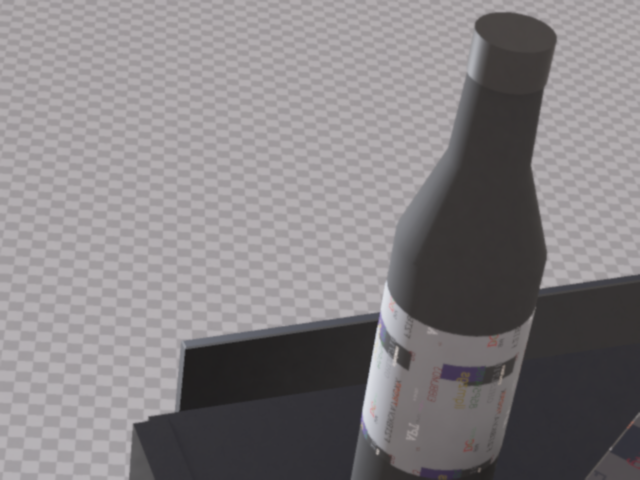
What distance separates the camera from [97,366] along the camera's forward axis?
2735 millimetres

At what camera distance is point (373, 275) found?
119.43 inches

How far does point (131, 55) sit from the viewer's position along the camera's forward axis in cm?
358.4

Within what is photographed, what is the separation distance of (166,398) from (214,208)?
559 millimetres

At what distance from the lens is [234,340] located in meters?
1.02

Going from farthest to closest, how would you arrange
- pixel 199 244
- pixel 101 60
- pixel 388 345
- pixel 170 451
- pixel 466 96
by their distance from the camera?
pixel 101 60 → pixel 199 244 → pixel 170 451 → pixel 388 345 → pixel 466 96

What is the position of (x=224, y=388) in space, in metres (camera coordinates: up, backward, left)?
(-0.094, -1.043, 0.060)

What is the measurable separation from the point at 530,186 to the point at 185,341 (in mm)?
435

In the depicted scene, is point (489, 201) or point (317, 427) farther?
point (317, 427)

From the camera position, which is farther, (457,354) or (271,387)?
(271,387)

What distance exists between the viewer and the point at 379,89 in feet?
11.78

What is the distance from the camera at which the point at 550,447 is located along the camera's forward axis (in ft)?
2.50

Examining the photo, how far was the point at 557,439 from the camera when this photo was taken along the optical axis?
30.17 inches

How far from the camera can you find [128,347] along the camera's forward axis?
2.78 metres

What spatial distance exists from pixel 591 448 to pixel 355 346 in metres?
0.32

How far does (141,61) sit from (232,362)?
259.8cm

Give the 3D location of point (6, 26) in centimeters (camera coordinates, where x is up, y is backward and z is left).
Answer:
(46.7, -362.2, 68.6)
